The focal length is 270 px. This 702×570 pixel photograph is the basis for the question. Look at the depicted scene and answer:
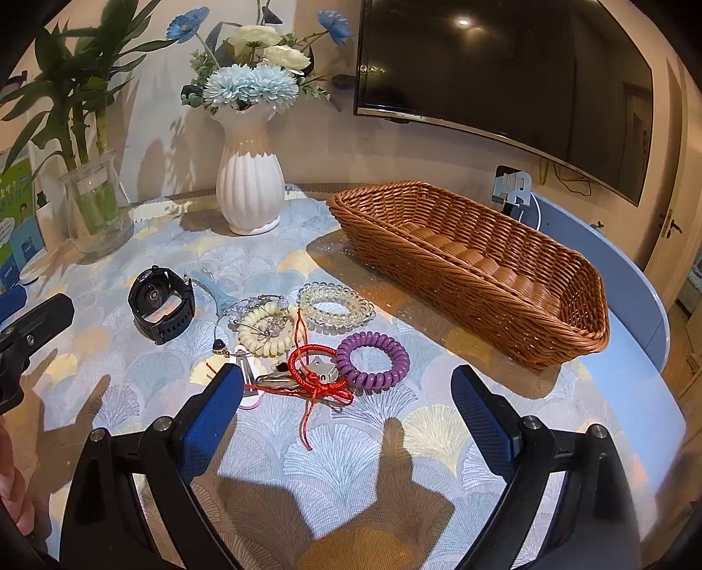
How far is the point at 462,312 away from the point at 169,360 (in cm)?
24.5

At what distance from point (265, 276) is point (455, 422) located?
0.219 meters

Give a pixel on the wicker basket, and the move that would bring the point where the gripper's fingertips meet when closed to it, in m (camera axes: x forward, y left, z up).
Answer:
[526, 316], offset (0.021, -0.116, 0.020)

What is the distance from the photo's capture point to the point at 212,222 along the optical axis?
36.8 centimetres

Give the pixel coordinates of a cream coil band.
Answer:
(265, 329)

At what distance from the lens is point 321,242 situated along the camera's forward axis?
12.92 inches

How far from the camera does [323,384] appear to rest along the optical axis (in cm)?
16.3

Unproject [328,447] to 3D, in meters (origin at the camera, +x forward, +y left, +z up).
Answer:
(0.139, 0.013, -0.091)

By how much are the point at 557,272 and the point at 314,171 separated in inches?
15.85

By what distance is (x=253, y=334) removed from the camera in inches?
8.06

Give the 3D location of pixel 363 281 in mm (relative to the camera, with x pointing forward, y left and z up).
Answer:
(269, -13, 10)

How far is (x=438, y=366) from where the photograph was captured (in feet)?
0.622

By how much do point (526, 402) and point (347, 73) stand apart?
1.573ft

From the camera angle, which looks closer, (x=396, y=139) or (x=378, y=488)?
(x=378, y=488)

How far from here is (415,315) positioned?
9.23 inches

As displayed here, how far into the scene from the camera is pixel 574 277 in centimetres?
23.9

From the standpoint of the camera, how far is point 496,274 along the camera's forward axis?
0.926 ft

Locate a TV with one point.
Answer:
(504, 65)

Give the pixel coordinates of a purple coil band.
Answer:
(373, 359)

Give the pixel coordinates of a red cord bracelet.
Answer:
(311,376)

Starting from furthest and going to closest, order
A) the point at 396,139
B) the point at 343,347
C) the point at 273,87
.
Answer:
the point at 396,139 → the point at 273,87 → the point at 343,347

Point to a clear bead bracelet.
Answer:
(335, 304)

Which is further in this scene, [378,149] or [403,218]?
[378,149]
